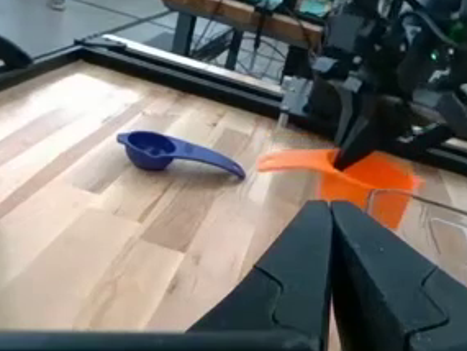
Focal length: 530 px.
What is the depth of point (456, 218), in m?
0.619
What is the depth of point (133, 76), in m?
0.781
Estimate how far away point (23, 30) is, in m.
3.581
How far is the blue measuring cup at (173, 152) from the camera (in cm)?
55.1
